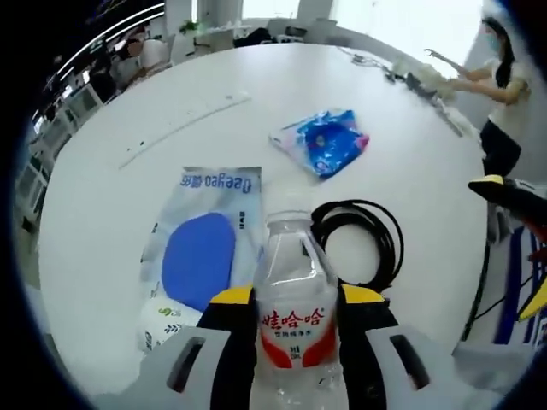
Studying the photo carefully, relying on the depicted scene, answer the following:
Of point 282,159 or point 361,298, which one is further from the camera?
point 282,159

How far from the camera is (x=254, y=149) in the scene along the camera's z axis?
0.786 ft

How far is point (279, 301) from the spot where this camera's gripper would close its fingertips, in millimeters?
40

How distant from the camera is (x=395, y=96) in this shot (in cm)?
46.2

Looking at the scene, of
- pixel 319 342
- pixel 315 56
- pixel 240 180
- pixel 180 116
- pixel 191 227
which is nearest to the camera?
pixel 319 342

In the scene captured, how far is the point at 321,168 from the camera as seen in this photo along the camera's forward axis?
224 mm

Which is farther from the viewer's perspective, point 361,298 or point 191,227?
point 191,227

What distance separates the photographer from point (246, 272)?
15.8 centimetres

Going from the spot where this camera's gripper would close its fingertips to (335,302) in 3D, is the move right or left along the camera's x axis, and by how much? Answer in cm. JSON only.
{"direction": "right", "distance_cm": 2.7}

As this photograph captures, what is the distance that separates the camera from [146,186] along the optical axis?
0.193 metres

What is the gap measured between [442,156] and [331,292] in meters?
0.463

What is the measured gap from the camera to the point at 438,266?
18.7 cm

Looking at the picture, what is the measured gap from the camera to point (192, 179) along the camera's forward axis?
0.613 ft

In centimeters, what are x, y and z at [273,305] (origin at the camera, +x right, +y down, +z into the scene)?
(-1.0, 4.9, 8.5)

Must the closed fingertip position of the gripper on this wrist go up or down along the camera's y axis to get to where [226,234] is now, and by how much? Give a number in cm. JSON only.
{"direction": "up", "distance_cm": 2.7}

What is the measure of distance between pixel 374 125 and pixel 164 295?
433 millimetres

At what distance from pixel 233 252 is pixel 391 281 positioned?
165mm

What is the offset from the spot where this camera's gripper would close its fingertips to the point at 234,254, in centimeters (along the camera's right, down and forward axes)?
(-5.2, -0.9, 4.1)

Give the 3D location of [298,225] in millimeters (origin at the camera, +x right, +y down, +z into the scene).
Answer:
(4, 8, 98)

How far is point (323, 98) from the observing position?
13.49 inches

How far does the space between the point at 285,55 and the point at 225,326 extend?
31.40 inches

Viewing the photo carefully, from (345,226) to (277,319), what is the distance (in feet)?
0.462

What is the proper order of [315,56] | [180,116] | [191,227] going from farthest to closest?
[315,56]
[180,116]
[191,227]

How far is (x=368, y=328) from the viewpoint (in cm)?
5.8

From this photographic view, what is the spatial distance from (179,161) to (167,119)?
5.84 inches

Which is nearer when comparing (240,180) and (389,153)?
(240,180)

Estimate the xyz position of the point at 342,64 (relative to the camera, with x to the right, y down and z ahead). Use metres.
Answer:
(0.210, -0.608, 0.553)
